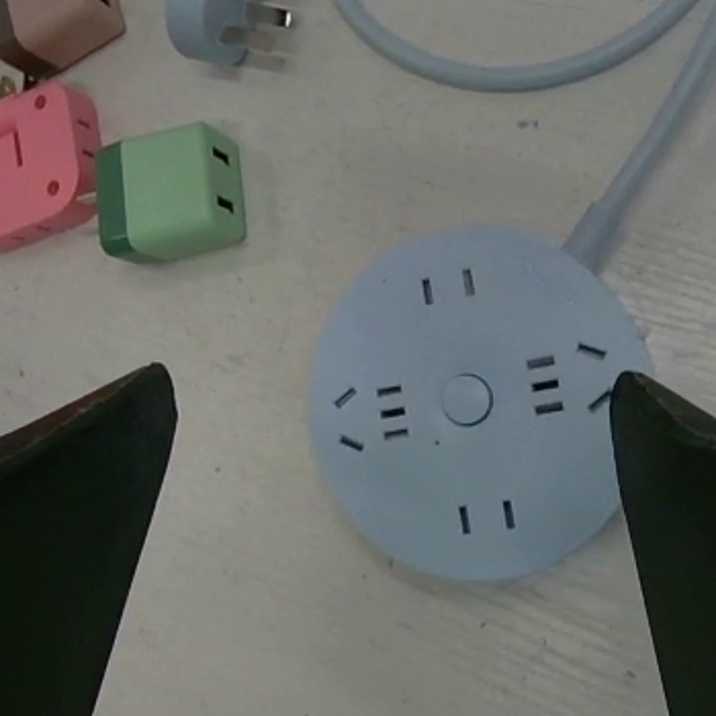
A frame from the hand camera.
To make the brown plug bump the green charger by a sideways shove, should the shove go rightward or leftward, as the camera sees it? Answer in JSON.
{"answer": "rightward"}

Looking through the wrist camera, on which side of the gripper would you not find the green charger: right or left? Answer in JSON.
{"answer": "right"}

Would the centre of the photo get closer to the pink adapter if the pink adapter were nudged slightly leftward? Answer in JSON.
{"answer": "no"}

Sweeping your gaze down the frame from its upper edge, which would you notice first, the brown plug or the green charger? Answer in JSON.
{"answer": "the brown plug"}

